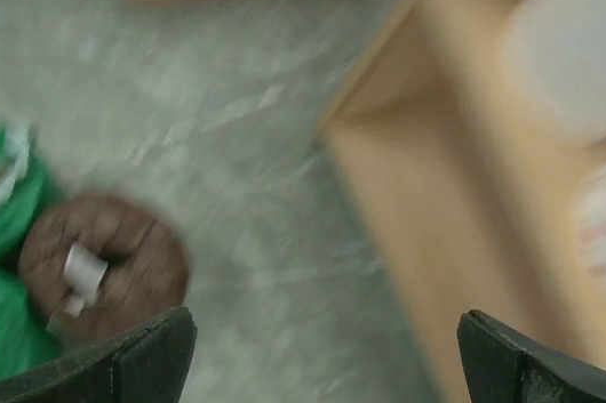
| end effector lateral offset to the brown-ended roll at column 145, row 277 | Left 14.5 centimeters |
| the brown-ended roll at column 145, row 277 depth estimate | 33.5 centimeters |
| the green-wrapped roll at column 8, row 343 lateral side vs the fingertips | Left |
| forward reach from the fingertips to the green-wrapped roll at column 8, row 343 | 6.2 centimeters |
